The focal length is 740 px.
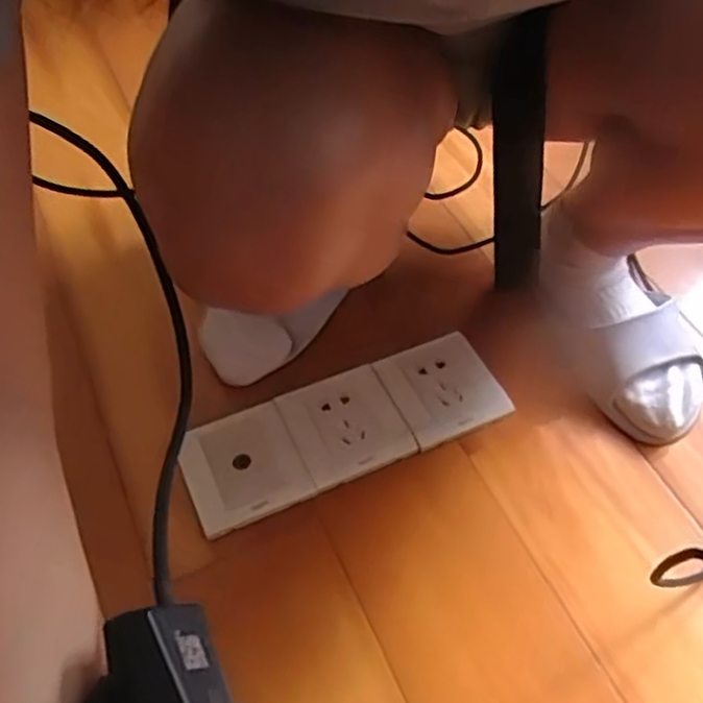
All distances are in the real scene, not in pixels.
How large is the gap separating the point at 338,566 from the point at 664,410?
0.917 feet

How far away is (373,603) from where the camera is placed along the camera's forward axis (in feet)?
1.67

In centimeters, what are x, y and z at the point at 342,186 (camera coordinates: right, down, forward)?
(-0.3, -6.5, 28.9)

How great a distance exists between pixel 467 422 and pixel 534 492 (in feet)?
0.24

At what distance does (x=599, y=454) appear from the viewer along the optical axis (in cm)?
57.2

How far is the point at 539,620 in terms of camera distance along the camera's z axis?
19.91 inches

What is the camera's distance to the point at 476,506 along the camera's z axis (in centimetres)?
55.5

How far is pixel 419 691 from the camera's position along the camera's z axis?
47.5 centimetres

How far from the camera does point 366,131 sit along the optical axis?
292 millimetres

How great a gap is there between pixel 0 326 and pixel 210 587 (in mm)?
325

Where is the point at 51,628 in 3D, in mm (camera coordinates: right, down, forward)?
(-91, 84, 225)

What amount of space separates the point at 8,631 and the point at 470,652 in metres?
0.35

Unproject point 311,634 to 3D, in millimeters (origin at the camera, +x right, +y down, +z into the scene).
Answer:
(-27, 189, 494)

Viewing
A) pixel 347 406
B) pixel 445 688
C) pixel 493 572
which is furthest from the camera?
pixel 347 406

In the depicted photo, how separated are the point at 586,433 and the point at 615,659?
0.17 m

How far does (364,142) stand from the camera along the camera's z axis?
29.3 cm

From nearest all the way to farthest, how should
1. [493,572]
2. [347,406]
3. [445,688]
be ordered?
[445,688], [493,572], [347,406]

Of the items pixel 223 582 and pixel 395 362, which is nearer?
pixel 223 582

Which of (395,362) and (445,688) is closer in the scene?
(445,688)

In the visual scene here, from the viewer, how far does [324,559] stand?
0.52 m

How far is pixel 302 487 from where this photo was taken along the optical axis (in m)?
0.55

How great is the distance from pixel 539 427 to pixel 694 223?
0.745 ft
